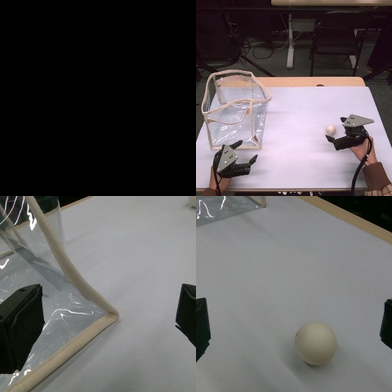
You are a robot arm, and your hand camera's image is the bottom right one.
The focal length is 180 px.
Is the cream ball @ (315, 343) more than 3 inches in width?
no
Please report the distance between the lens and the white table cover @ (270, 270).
10.2 inches
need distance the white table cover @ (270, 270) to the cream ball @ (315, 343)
5.5 inches
